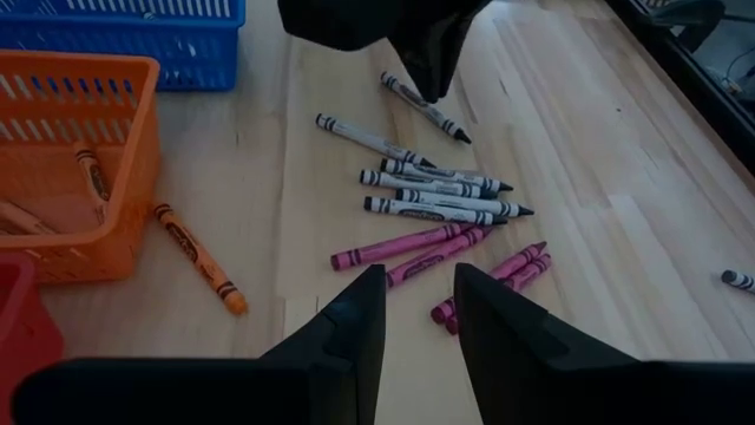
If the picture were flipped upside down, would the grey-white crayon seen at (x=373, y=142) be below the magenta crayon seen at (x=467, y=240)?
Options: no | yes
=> yes
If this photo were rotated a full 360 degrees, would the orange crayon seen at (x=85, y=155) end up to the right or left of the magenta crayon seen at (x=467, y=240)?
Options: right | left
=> left
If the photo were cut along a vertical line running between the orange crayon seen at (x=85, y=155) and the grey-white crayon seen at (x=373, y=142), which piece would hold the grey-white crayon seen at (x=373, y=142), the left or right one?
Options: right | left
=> right
